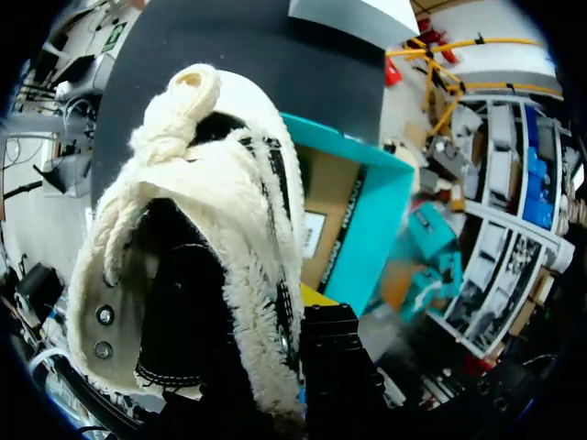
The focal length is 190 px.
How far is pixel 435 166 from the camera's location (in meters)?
1.200

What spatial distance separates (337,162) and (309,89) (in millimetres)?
173

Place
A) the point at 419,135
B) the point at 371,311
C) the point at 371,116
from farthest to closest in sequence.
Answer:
the point at 371,311 → the point at 419,135 → the point at 371,116

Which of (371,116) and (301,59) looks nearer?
(301,59)

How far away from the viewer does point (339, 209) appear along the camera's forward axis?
0.443 metres

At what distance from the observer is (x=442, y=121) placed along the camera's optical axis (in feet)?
4.177

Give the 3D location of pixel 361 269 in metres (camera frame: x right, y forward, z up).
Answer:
(0.140, 0.379, -0.108)

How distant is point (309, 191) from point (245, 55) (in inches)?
12.83

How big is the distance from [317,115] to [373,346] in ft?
9.277

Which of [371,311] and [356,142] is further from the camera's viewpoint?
[371,311]

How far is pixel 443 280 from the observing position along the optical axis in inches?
41.06

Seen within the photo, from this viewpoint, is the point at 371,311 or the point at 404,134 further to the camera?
the point at 371,311

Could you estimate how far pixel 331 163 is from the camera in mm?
404

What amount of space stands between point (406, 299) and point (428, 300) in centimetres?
18.5

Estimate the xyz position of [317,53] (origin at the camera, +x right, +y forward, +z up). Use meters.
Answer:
(0.052, 0.320, 0.366)

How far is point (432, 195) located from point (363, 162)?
4.575 ft

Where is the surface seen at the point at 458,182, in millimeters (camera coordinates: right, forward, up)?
(1376, 1188, 288)

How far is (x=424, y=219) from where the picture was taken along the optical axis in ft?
3.982

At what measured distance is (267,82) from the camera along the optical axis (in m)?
0.316

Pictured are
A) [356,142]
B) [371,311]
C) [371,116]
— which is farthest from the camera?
[371,311]

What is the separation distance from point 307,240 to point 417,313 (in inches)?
54.46

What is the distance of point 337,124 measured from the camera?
38.5 cm

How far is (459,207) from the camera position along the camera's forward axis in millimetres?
1149
